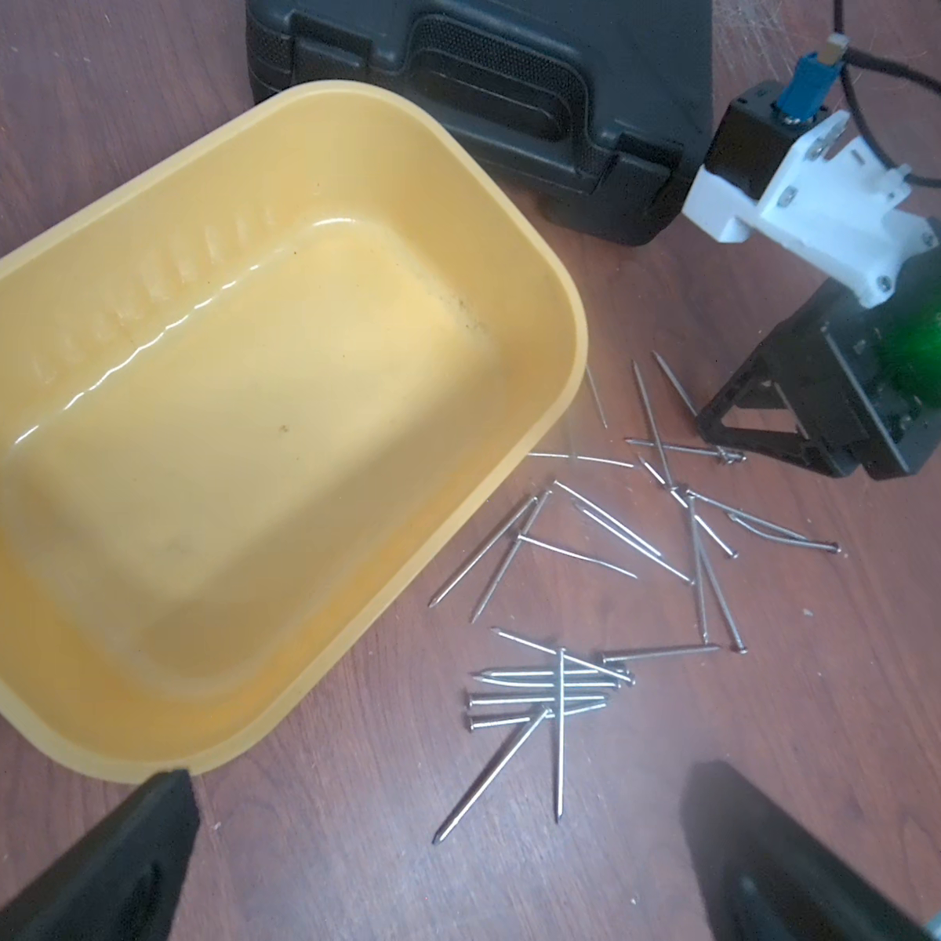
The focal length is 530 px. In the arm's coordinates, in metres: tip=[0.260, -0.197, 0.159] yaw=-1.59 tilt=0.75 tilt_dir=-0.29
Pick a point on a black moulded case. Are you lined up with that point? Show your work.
Black moulded case: pixel (518, 81)
Where the gripper would land, going straight down: (363, 693)
Offset right in the picture ≈ 0.062 m
Offset up in the picture ≈ 0.277 m
Picture right, in the arm's axes = (cos(yaw), sin(yaw)) = (cos(-1.59), sin(-1.59)) = (-0.019, -1.000)
Picture up, in the arm's axes = (-sin(yaw), cos(yaw)) = (1.000, -0.019)
Move = offset right · picture right + offset up · picture up = 0.062 · (-0.019, -1.000) + 0.277 · (1.000, -0.019) = (0.276, -0.067) m
New position = tip + move = (0.260, -0.197) + (0.276, -0.067) = (0.536, -0.264) m
Distance to move = √(0.276² + (-0.067)²) = 0.284 m
Lined up (within 0.02 m)? 0.284 ≥ 0.02, so no
